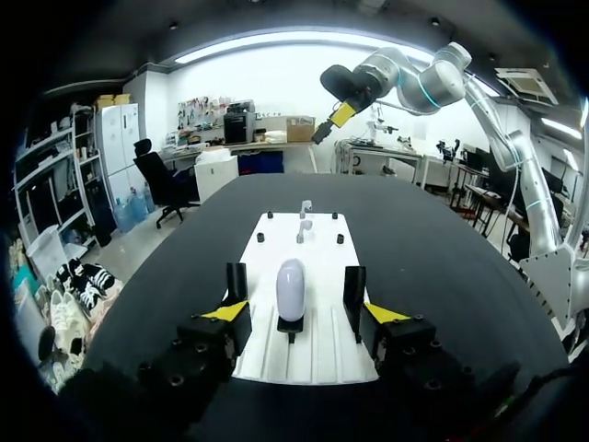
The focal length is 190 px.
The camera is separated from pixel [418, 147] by 2.21 metres.
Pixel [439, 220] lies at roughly 0.39 metres from the camera.
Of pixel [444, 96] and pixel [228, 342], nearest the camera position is pixel [228, 342].
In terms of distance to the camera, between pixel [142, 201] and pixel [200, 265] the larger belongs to pixel [142, 201].
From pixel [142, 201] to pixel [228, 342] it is 3.11 metres.
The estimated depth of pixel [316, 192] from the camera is 0.51 metres.
